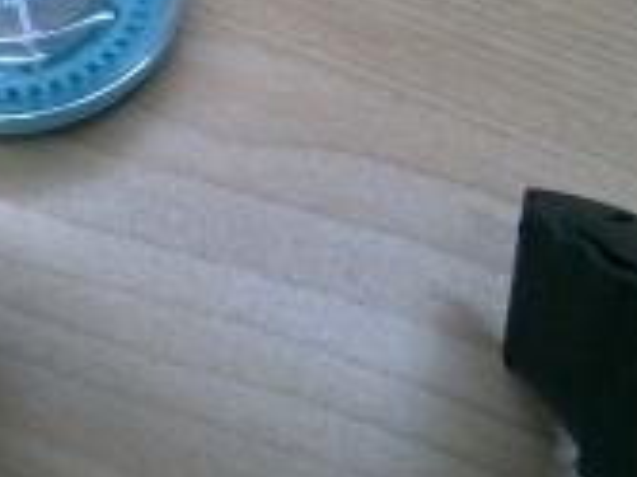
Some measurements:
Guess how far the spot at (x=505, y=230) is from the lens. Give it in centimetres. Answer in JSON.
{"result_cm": 12.3}
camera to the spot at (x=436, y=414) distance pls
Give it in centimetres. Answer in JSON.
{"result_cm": 10.9}
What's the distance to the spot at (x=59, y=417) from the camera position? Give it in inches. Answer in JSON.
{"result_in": 3.9}
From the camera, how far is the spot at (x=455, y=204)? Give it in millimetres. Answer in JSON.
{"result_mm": 123}
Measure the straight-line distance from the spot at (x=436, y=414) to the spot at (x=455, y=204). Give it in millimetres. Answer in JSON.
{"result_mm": 31}
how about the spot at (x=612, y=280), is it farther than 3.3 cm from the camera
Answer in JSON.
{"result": true}
